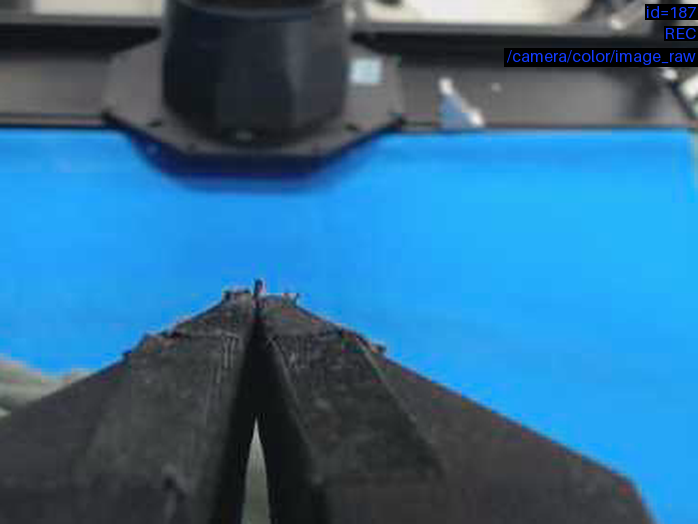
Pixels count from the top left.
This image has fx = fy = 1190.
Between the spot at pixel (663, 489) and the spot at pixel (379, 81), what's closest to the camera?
the spot at pixel (663, 489)
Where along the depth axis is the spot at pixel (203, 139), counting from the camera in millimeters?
698 mm
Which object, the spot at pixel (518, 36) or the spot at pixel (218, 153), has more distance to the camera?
the spot at pixel (518, 36)
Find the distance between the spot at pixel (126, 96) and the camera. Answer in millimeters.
738 mm
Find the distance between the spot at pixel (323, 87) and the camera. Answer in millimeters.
703 mm
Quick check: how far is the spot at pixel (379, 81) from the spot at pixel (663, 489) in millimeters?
352 mm
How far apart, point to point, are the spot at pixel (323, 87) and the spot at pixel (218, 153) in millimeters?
73 mm
